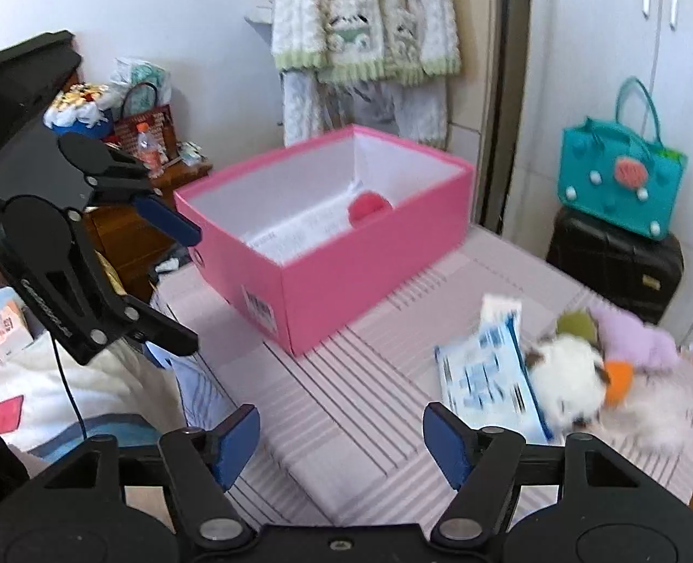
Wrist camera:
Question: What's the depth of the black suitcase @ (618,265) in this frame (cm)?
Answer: 79.5 cm

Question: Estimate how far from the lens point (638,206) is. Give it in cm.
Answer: 74.3 cm

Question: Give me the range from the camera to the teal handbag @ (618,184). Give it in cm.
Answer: 75.7 cm

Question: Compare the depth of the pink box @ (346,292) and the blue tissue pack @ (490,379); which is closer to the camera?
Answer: The blue tissue pack

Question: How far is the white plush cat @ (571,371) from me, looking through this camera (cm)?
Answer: 26.9 cm

